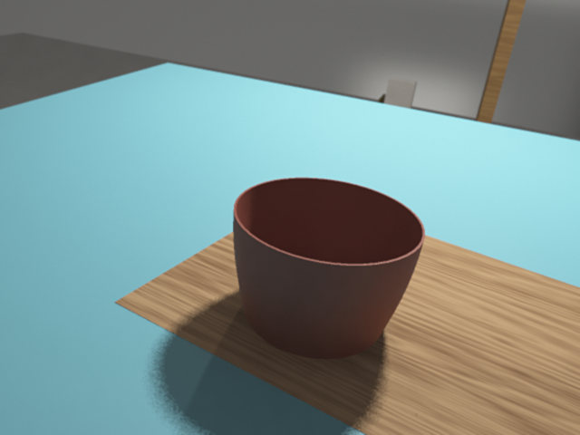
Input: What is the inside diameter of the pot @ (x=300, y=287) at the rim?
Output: ~14.0 centimeters
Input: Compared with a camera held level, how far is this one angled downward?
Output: ~26 degrees
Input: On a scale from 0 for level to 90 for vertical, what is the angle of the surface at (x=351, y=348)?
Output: ~74 degrees
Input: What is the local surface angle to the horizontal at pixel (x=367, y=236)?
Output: ~81 degrees
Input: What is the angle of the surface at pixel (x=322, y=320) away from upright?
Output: ~10 degrees
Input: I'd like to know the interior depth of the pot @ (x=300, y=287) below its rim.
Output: ~8.3 centimeters
